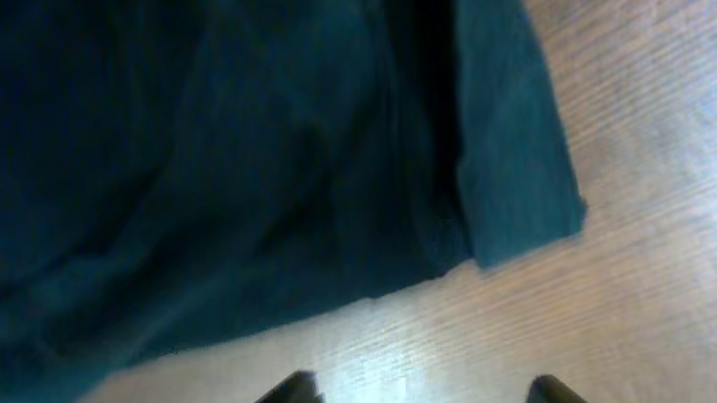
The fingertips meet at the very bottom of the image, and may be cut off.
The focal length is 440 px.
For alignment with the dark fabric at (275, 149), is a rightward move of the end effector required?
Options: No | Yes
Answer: No
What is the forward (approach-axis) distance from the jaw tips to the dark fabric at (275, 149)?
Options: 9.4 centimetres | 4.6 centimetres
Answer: 4.6 centimetres
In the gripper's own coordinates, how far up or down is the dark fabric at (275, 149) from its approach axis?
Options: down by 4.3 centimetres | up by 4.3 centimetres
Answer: up by 4.3 centimetres
